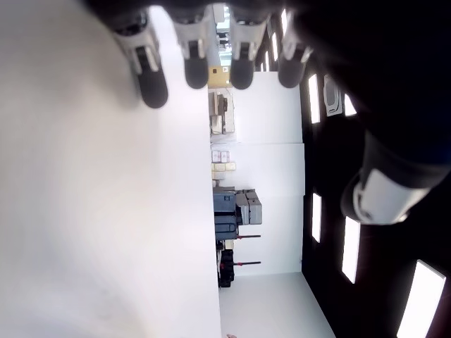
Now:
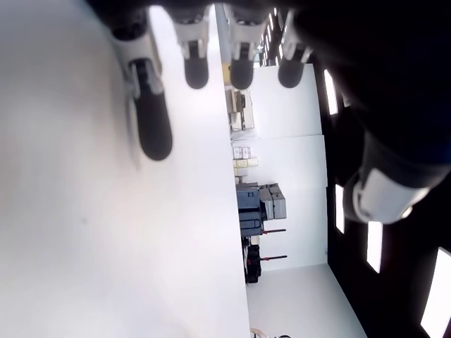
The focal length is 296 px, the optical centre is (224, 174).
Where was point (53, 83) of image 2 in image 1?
out of view
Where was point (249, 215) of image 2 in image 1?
[224, 219]
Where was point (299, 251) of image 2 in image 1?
[273, 258]
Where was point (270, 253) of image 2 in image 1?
[244, 259]
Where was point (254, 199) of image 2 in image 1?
[230, 203]
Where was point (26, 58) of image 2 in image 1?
out of view
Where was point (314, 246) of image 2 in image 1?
[289, 254]
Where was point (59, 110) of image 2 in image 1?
out of view
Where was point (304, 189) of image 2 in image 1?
[281, 197]
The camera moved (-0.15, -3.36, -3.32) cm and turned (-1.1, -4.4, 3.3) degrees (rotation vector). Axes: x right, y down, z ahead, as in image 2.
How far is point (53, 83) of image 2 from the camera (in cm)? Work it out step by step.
In image 1: out of view, so can't triangulate
Depth ≈ 5.6 cm
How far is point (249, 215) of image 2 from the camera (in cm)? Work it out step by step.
In image 1: (224, 219)
Lens distortion: small
Corrected for the turn = (224, 219) rotated by (1.1, 4.4, -3.3) degrees = (249, 213)
Shift in y = 213 − 215 = -2 px, too small to triangulate
Depth ≈ 349.8 cm
